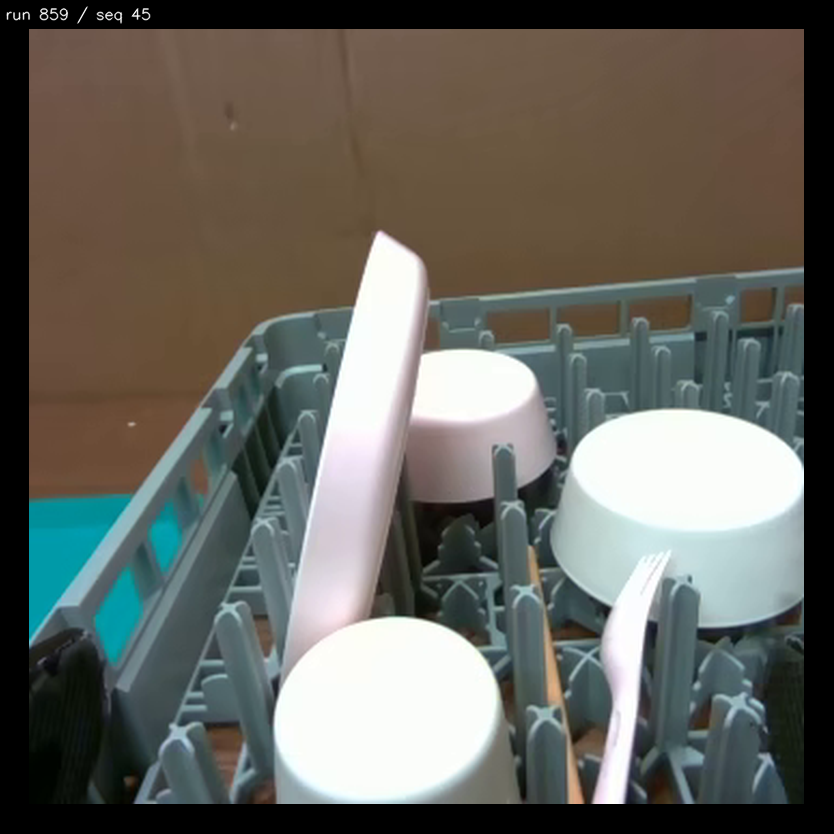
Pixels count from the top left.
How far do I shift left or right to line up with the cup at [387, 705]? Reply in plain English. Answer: The lateral shift required before the jaws line up with the cup at [387, 705] is 1.1 centimeters left.
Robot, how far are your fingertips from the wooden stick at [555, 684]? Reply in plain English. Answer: From the end effector fingertips to the wooden stick at [555, 684] it is 19.1 centimeters.
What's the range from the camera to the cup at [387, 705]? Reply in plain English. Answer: Relative to the camera, the cup at [387, 705] sits at a depth of 16.5 centimeters.
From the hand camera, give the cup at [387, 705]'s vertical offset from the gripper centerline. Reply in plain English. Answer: In the gripper frame, the cup at [387, 705]'s up/down displacement from the approach line is 6.1 centimeters down.
